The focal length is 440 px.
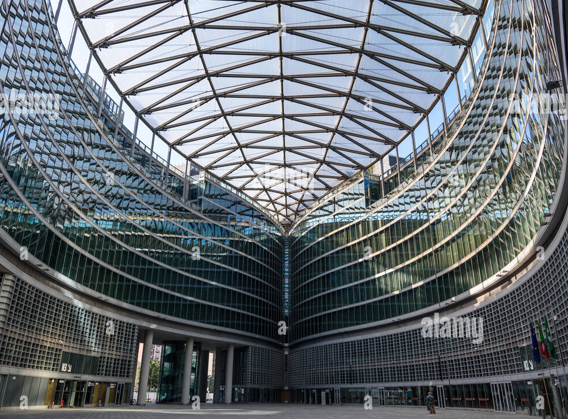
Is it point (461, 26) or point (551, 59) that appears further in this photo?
point (461, 26)

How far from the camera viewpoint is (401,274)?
1744 inches

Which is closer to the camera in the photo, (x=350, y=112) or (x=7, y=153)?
(x=7, y=153)

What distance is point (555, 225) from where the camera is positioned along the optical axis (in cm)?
2051

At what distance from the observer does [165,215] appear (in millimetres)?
43756

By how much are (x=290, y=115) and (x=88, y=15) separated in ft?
71.5

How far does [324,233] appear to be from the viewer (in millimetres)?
58135

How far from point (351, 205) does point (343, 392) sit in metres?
21.5

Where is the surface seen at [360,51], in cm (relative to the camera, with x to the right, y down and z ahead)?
(644, -1326, 3698)

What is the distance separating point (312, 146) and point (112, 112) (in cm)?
2302

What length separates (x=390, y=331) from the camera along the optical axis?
44.8 metres

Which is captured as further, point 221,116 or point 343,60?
point 221,116

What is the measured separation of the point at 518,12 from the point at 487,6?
35.3 ft

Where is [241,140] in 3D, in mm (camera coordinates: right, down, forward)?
(-4996, -8081, 51362)

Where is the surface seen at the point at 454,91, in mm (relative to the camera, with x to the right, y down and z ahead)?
(14932, -10354, 38615)

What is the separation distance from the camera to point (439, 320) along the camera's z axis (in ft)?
125

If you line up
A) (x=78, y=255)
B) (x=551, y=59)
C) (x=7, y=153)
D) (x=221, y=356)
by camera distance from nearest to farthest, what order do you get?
(x=551, y=59) → (x=7, y=153) → (x=78, y=255) → (x=221, y=356)

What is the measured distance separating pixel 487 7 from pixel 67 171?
99.5ft

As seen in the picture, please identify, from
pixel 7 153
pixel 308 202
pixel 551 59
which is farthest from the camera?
pixel 308 202

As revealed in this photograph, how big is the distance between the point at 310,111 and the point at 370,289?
20474mm

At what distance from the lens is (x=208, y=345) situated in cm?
5189

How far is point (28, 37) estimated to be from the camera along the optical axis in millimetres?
22816

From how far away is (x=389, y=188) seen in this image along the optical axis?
4886 cm
